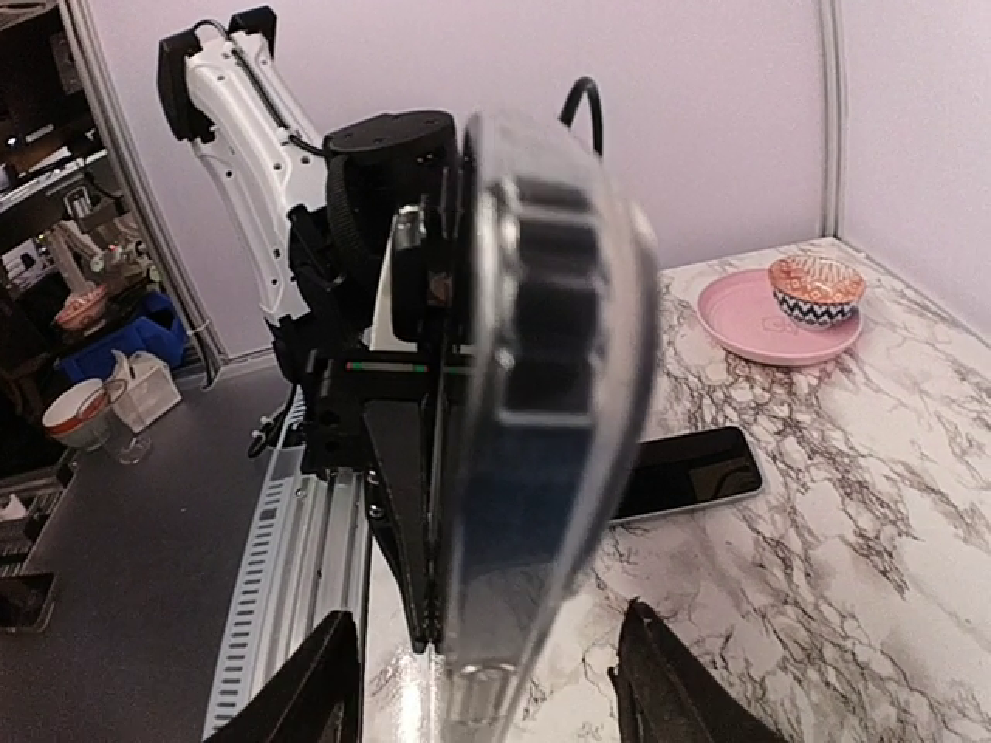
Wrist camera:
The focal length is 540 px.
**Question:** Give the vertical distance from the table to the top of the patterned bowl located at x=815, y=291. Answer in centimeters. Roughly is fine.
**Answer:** Approximately 6 cm

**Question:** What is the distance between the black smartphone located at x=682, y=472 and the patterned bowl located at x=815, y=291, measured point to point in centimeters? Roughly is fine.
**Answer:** Approximately 34 cm

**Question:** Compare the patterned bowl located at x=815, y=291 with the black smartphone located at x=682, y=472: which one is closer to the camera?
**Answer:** The black smartphone

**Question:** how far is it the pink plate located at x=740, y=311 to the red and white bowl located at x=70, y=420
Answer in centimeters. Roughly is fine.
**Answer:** Approximately 90 cm

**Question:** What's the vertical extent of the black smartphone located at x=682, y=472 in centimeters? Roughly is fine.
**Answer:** Approximately 2 cm

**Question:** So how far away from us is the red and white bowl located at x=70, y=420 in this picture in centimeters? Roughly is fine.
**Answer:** Approximately 60 cm

